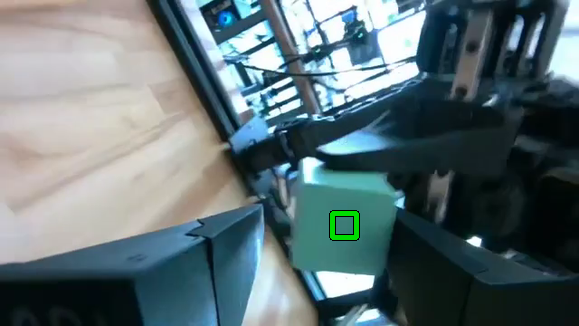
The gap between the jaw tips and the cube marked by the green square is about seventeen millimetres.
